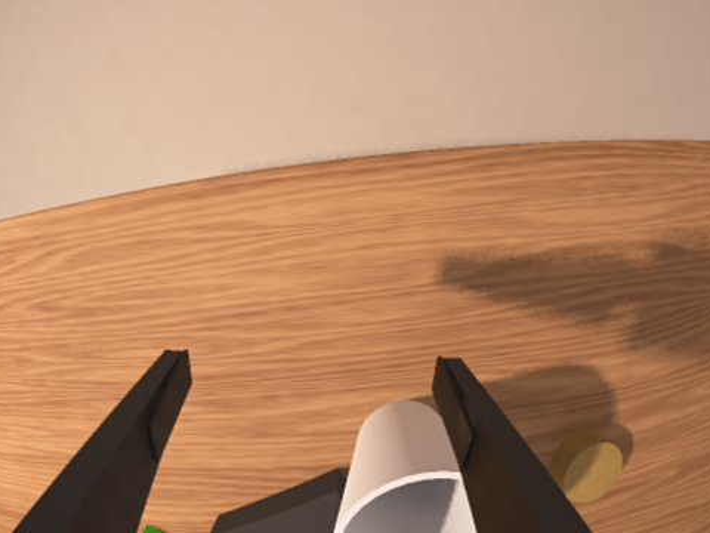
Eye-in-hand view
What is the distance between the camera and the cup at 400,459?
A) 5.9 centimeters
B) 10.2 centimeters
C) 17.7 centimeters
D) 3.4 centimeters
C)
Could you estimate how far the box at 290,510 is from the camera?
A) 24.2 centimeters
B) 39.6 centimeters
A)
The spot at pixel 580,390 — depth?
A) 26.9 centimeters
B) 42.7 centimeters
A)
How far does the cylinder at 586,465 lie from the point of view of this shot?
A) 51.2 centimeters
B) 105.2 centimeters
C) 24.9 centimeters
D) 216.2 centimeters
C)
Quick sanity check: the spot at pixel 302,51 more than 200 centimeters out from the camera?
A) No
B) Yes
A)
